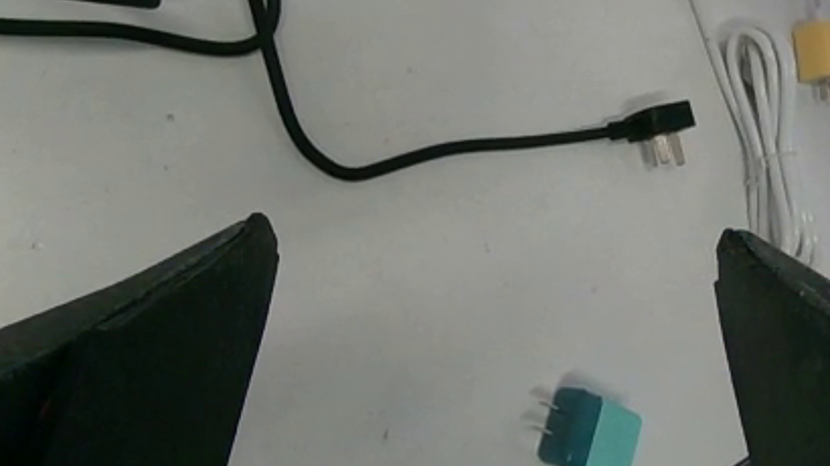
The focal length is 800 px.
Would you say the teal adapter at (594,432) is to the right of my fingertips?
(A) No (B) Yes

B

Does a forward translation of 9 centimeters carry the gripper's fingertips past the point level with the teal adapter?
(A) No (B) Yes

B

